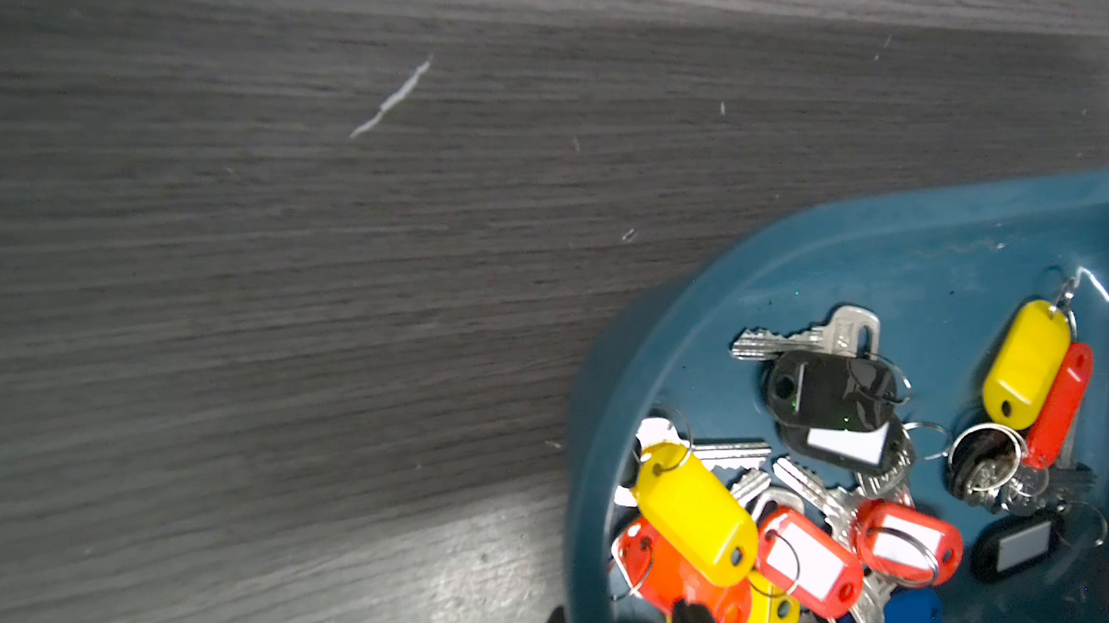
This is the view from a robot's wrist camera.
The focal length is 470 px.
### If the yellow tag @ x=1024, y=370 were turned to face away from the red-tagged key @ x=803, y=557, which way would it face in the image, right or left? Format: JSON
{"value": "right"}

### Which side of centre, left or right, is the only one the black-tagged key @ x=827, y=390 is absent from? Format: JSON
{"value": "left"}

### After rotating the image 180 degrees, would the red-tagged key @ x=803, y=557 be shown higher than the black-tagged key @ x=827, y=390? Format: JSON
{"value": "yes"}

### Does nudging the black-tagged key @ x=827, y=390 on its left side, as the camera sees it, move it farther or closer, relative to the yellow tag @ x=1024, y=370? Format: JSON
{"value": "closer"}

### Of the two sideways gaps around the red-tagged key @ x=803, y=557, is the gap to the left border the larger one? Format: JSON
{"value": "yes"}

